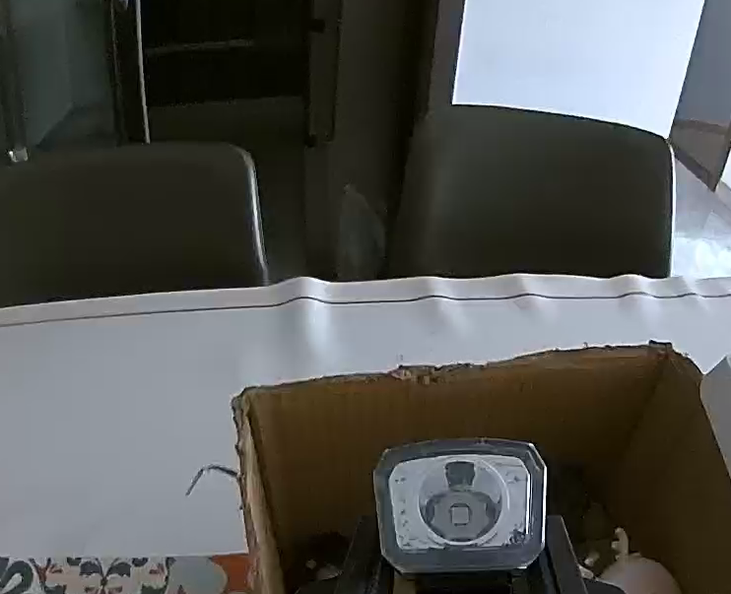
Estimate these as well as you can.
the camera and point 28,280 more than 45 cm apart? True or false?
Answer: true
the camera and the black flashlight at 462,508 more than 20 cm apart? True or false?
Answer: false
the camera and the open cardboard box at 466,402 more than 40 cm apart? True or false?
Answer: false
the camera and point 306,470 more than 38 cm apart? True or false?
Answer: false
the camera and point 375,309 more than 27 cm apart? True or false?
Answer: true
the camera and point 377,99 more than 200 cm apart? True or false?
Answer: false
